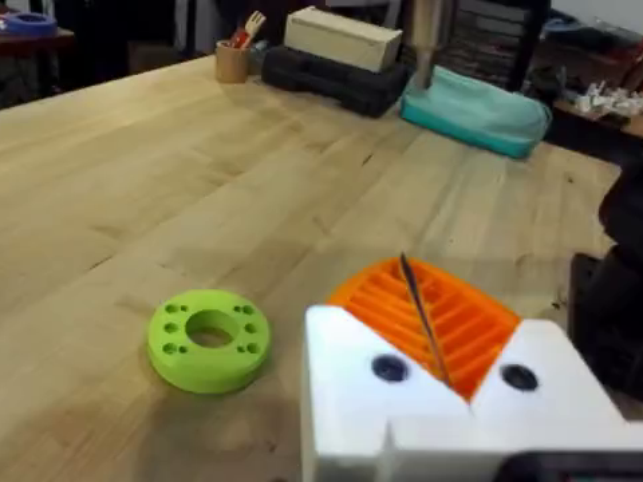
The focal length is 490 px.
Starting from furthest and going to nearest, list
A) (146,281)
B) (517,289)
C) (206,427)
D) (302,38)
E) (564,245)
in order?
(302,38) > (564,245) > (517,289) > (146,281) > (206,427)

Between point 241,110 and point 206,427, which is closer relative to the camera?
point 206,427

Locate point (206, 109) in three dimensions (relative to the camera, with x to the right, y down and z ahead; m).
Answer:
(-0.189, -0.217, 0.794)

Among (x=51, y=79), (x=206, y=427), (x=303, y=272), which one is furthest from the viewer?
(x=51, y=79)

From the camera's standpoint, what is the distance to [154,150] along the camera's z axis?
0.640 m

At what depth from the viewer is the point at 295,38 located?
97.1cm

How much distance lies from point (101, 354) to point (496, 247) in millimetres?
463

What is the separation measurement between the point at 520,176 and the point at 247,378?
24.55 inches

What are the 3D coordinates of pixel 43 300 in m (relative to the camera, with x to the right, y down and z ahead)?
(-0.230, 0.049, 0.387)

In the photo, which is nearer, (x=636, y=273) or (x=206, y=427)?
(x=206, y=427)

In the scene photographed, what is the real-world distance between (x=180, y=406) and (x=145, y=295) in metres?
0.119

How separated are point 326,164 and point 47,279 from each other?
16.29 inches

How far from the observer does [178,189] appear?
1.872 feet

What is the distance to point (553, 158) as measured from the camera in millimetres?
904

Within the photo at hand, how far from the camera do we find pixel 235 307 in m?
0.395

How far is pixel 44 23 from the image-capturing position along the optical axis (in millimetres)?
1327

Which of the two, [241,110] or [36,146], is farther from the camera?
[241,110]

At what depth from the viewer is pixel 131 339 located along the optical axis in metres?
0.375

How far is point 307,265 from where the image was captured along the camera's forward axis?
1.645 feet

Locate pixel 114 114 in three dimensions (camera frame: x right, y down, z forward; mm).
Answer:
(-313, -191, 718)

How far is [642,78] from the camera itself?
184.4cm

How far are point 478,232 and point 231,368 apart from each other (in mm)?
401

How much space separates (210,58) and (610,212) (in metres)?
0.848
